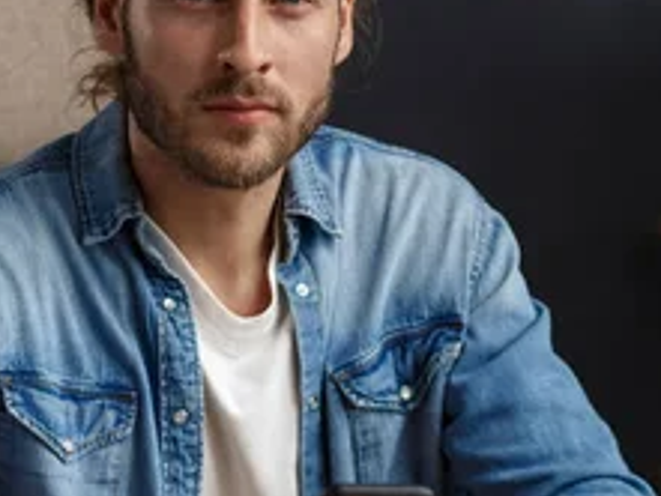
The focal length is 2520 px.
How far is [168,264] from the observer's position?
77.1 inches

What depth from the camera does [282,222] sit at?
202 centimetres

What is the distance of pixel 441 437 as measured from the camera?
2.03 metres

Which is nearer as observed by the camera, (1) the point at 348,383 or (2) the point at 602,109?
(1) the point at 348,383

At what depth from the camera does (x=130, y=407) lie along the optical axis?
192 centimetres

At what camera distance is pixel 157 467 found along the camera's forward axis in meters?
1.94

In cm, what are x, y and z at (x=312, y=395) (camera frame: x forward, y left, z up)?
(199, 1, -12)

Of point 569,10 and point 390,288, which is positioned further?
point 569,10

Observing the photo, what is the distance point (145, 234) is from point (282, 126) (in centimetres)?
14

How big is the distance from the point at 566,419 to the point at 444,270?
6.4 inches

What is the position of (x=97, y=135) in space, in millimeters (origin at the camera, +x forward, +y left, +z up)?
(1988, 184, 88)

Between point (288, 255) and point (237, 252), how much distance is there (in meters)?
0.04

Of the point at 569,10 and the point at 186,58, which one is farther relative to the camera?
the point at 569,10

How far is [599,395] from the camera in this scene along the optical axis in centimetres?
479

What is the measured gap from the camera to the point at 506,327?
204cm

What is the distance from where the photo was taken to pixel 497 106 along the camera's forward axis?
4770 millimetres

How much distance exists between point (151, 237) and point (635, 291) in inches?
115

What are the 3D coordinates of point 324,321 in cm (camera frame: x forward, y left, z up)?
(200, 0, -6)

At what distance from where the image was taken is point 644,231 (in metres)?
4.80

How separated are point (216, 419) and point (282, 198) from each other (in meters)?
0.19

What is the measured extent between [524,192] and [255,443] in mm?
2833
